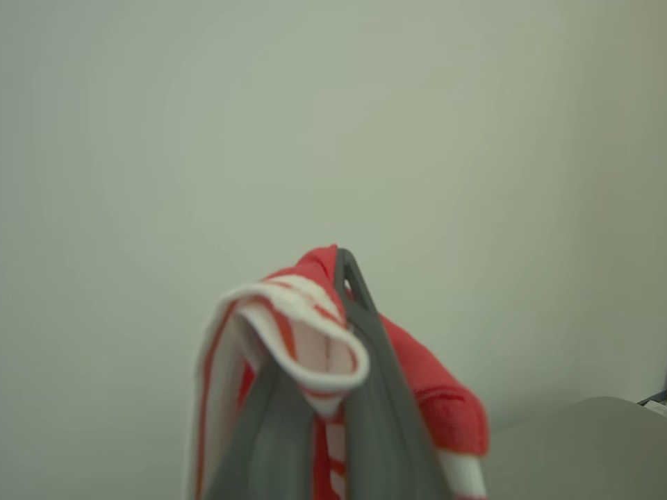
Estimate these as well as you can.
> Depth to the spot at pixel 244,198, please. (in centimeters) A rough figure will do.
about 38cm
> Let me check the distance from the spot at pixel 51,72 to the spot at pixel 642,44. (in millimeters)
about 858mm
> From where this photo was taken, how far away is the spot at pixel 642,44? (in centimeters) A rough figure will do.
about 61cm
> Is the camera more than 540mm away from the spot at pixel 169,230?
no
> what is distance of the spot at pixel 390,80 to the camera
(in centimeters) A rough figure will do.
about 41cm
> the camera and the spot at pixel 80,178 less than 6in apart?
no
